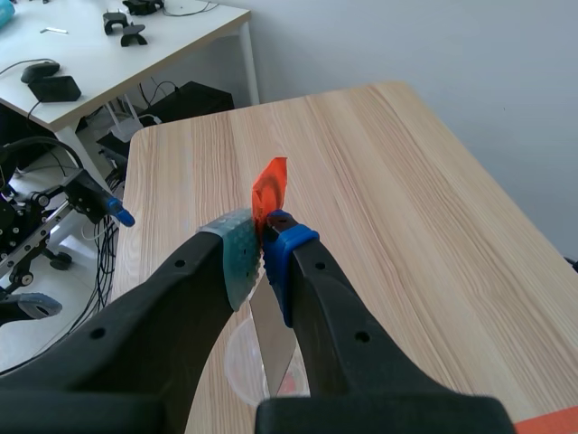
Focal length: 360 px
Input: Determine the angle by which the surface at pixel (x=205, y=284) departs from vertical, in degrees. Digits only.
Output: 1
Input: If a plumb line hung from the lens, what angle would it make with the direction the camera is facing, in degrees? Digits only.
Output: 40
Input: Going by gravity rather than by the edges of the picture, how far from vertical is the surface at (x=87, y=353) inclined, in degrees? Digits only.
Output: 59
